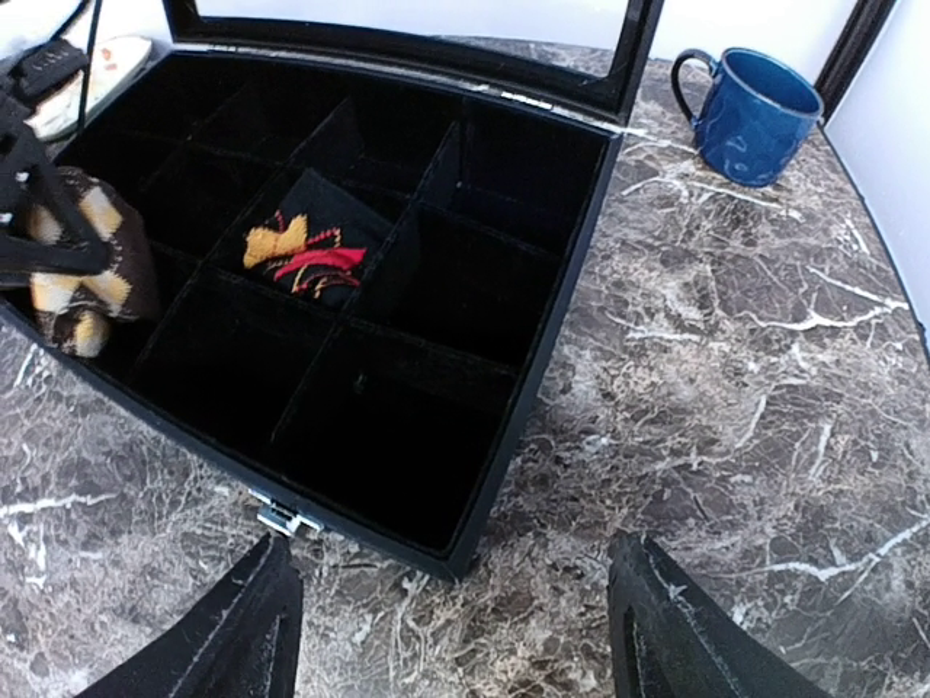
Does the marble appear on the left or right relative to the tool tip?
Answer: right
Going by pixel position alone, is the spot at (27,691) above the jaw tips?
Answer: no
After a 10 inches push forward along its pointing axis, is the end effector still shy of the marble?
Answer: no
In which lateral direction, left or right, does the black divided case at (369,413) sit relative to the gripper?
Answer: left
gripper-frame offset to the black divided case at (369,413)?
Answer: 1.7 inches left, 2.0 inches down, 5.8 inches forward
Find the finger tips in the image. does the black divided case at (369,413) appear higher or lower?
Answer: higher
